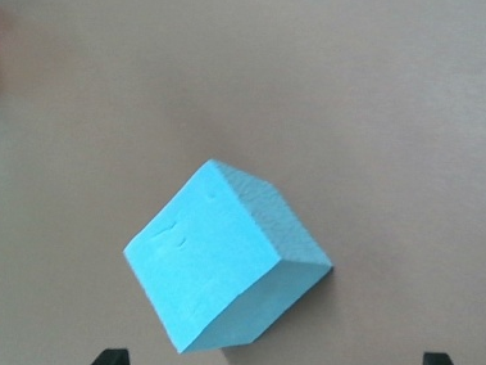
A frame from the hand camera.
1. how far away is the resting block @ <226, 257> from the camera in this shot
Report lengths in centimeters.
21.4cm
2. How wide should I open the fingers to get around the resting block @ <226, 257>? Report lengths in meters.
0.085m
